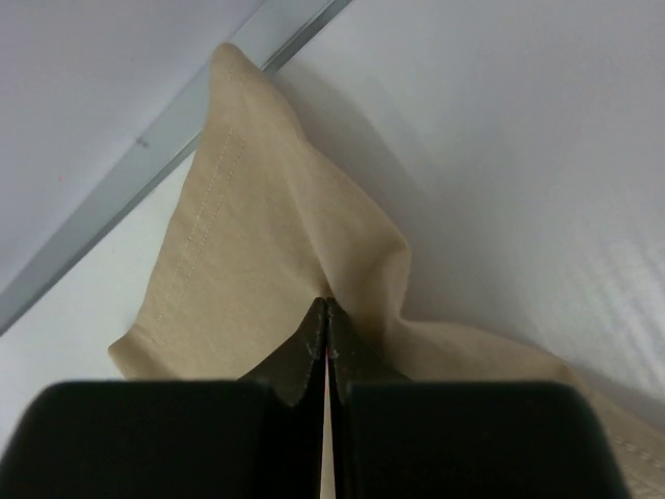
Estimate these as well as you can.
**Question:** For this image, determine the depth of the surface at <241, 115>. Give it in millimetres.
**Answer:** about 158 mm

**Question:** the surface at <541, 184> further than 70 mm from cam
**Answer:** yes

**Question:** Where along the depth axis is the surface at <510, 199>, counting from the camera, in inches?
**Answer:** about 4.7 in

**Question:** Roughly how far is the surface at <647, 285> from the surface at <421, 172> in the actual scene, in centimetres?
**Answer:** about 7.0 cm

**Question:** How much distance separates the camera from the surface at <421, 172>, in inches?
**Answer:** about 5.1 in

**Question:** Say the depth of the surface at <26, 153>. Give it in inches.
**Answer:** about 6.9 in

